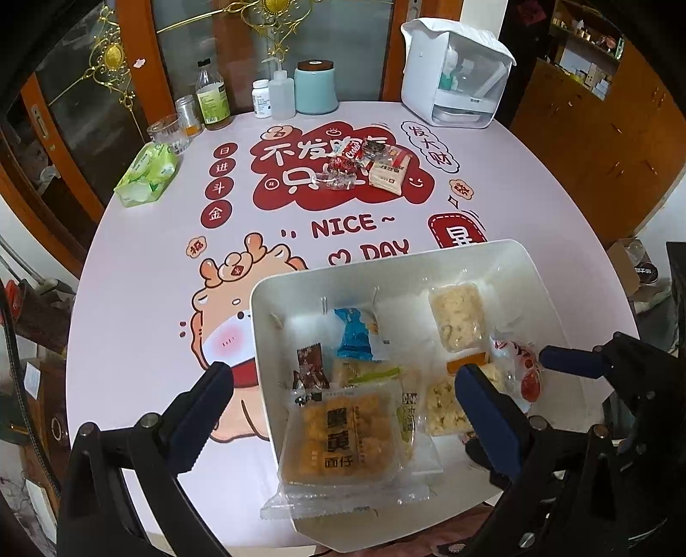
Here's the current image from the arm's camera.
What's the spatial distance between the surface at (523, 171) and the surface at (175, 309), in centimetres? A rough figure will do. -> 79 cm
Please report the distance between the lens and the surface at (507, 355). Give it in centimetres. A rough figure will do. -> 23 cm
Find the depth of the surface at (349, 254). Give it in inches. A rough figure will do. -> 14 in
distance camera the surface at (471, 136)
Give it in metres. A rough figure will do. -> 0.56 m
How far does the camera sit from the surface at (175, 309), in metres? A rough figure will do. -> 0.30 m
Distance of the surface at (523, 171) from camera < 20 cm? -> no
